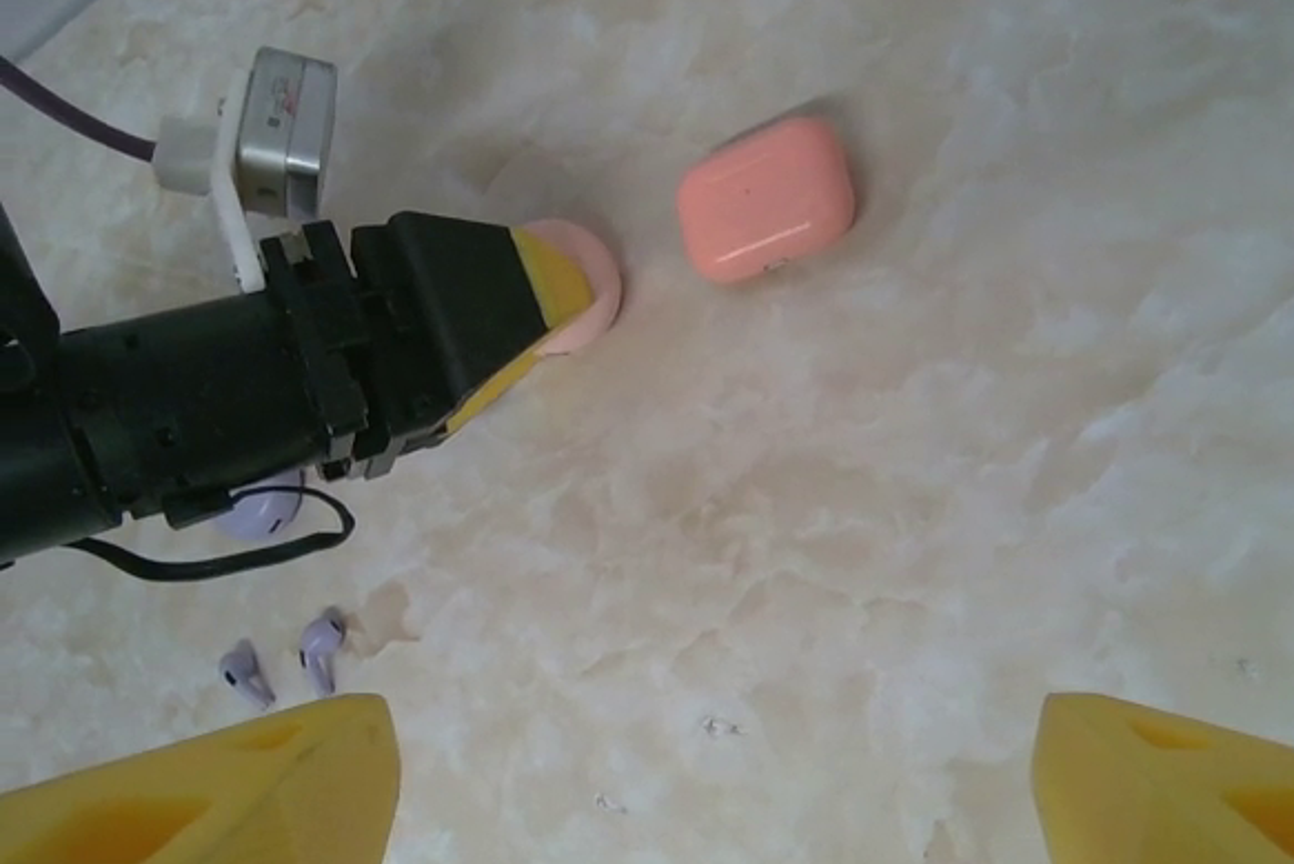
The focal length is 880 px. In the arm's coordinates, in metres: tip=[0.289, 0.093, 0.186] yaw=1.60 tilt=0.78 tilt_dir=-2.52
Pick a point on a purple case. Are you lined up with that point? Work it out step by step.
Purple case: pixel (267, 514)
Where the gripper would land if lowered straight down: (1017, 626)
Error right in the image ≈ -0.310 m
Error up in the image ≈ 0.039 m
Image right, in the arm's axes = (cos(yaw), sin(yaw)) = (cos(1.60), sin(1.60)) = (-0.029, 1.000)
Image up, in the arm's axes = (-sin(yaw), cos(yaw)) = (-1.000, -0.029)
Move = error right × image right + error up × image up = -0.310 × (-0.029, 1.000) + 0.039 × (-1.000, -0.029) = (-0.030, -0.311) m
New position = tip + move = (0.289, 0.093) + (-0.030, -0.311) = (0.259, -0.218) m
Distance to move = √((-0.030)² + (-0.311)²) = 0.312 m
Lined up (within 0.02 m)? 0.312 ≥ 0.02, so no
